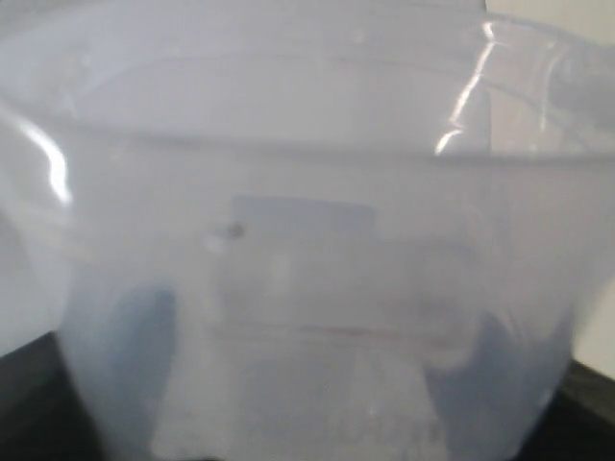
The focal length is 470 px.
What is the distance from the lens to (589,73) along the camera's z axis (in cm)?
30.4
